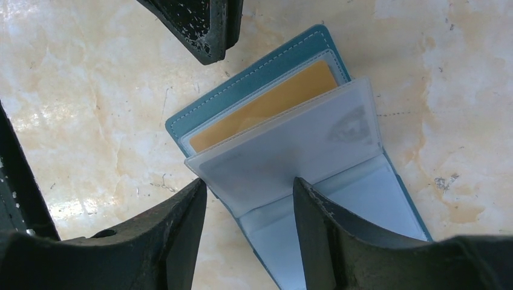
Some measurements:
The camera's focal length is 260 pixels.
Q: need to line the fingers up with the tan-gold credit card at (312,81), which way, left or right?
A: right
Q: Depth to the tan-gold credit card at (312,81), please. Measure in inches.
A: 5.3 inches
